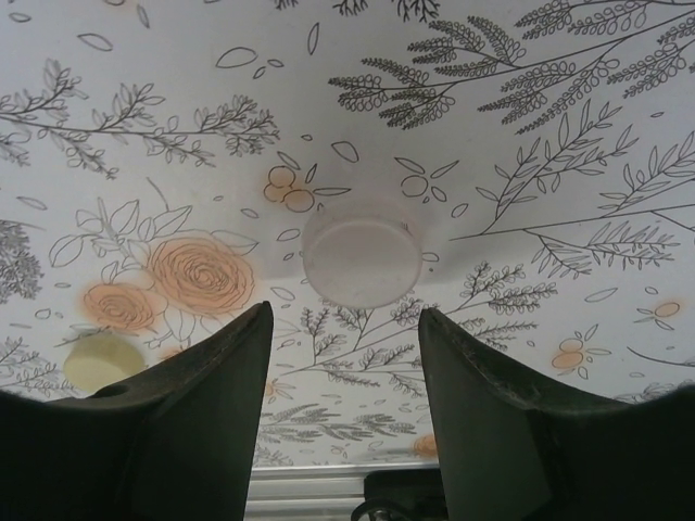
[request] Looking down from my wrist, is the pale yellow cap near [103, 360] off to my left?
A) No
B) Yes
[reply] B
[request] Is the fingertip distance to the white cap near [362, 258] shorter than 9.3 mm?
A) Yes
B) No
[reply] B
